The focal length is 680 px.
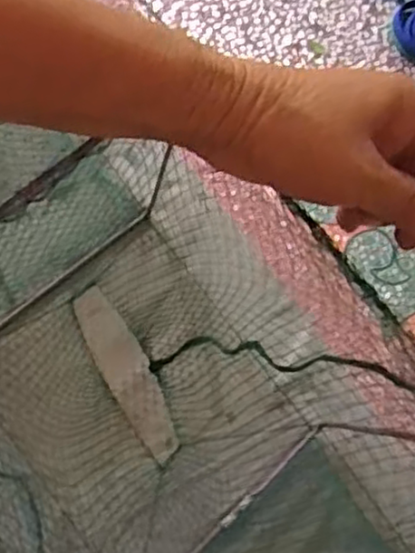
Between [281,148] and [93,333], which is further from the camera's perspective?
[93,333]

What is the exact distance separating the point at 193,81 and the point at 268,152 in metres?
0.038

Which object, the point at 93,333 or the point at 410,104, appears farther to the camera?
the point at 93,333

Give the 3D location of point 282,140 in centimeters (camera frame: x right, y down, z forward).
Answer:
(2.7, -4.9, 24.4)

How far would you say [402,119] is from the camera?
0.842ft

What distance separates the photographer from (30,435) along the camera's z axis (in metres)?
0.520

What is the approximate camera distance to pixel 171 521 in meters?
0.521

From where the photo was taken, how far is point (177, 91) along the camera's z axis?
23.9 cm

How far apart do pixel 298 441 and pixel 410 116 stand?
0.340 meters

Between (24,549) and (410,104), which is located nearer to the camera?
(410,104)

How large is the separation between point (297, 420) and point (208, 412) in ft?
0.227

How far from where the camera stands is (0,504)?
50.4cm

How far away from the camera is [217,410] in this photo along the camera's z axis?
53.9 centimetres

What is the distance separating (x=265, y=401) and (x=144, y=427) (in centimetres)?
9.7

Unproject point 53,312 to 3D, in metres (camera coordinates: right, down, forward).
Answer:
(-0.123, 0.028, 0.530)

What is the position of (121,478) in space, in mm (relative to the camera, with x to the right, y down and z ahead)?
(-66, 152, 523)

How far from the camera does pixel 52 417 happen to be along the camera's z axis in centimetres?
52.4

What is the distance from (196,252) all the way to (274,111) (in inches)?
11.96

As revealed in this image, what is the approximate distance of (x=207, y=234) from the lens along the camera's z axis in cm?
53.7

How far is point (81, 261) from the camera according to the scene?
533 mm
